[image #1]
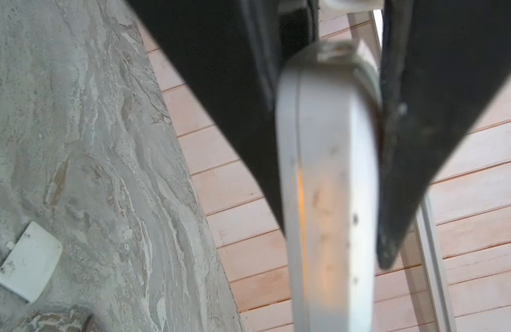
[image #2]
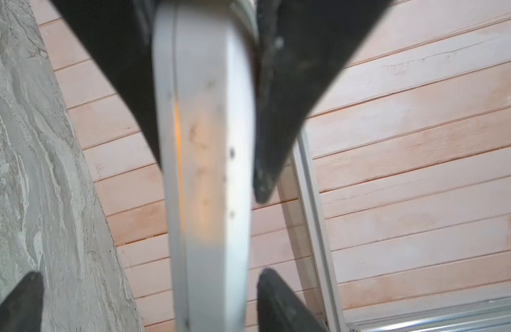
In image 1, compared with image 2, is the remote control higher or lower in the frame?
Lower.
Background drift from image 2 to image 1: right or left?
Right.
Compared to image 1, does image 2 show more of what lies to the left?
No.
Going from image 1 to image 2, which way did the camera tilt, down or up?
Down.
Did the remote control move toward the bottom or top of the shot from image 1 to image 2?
Top.
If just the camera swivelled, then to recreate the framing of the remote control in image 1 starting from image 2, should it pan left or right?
Left.
